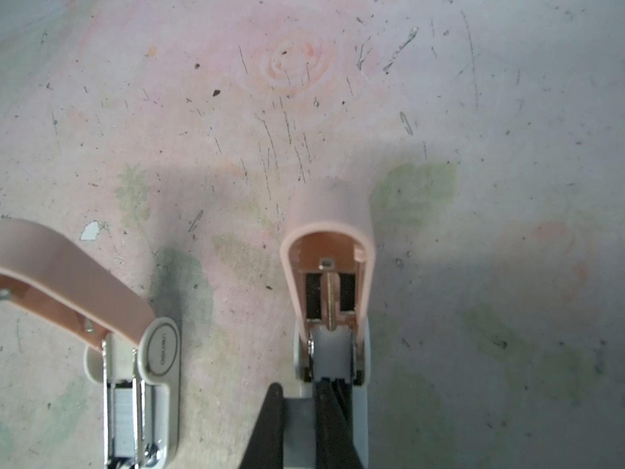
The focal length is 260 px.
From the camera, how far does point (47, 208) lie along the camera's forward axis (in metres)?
0.14

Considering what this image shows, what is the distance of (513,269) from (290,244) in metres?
0.10

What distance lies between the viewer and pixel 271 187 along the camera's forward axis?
134 mm

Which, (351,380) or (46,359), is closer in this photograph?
(351,380)

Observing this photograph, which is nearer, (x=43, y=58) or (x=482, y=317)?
(x=482, y=317)

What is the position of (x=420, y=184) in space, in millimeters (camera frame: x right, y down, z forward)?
(49, -21, 127)

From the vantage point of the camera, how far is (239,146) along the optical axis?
14.0 cm

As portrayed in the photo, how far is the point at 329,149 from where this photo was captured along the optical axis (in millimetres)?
134

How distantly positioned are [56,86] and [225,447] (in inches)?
8.64

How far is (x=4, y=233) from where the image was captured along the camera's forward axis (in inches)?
2.62

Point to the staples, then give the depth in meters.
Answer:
(122,418), 0.103 meters

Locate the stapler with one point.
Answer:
(329, 284)

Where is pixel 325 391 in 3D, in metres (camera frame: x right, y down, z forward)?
(0.004, 0.049, 0.086)

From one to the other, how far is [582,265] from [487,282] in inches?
1.45

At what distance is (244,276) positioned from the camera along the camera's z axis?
0.13 m

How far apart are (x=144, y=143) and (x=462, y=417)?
7.82 inches

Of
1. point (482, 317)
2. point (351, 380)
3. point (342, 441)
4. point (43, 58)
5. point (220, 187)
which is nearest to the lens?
point (342, 441)

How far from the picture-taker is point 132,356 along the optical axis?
0.346 ft

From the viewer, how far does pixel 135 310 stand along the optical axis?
0.10 meters
